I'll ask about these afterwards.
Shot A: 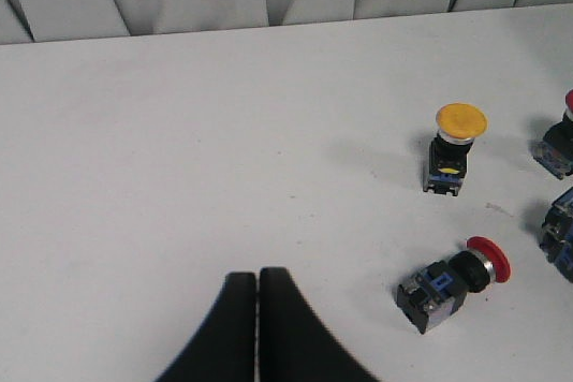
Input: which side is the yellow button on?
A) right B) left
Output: A) right
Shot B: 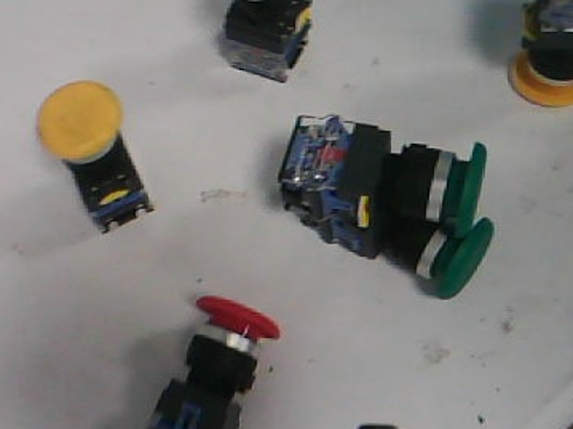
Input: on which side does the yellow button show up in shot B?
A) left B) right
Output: A) left
